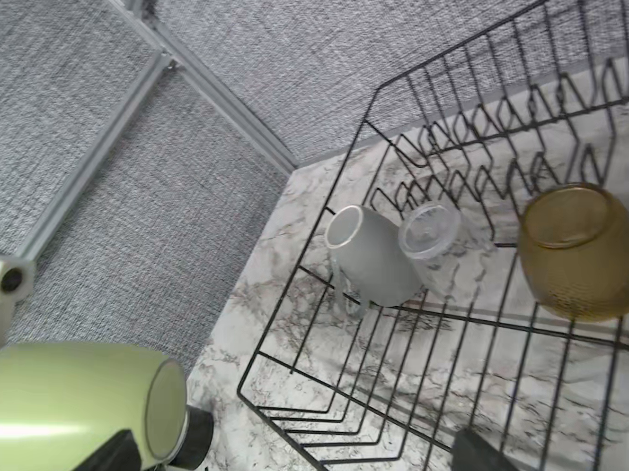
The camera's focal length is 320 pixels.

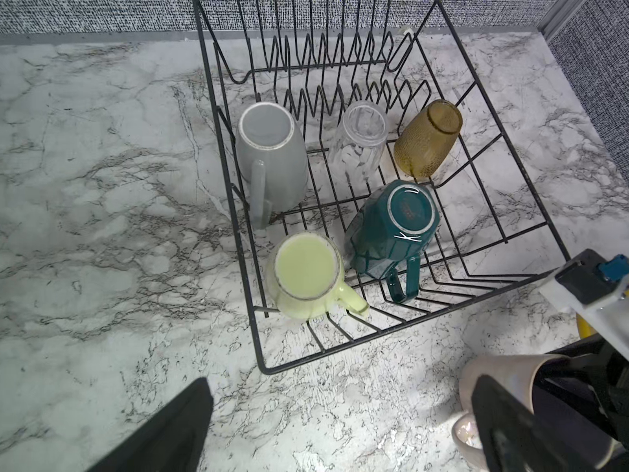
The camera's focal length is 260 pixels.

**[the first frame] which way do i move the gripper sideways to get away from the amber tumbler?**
left

